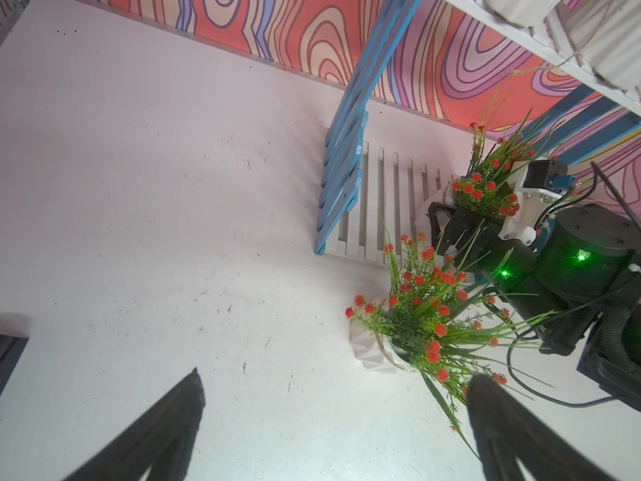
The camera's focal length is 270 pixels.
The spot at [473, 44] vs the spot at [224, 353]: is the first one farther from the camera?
Yes.
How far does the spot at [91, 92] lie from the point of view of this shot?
About 367 mm.
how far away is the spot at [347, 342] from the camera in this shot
Looks like 358 mm.
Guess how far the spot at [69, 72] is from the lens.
It's about 367 mm away.
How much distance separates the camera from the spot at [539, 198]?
Looks like 298 mm.
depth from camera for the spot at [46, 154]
Roughly 324 mm.
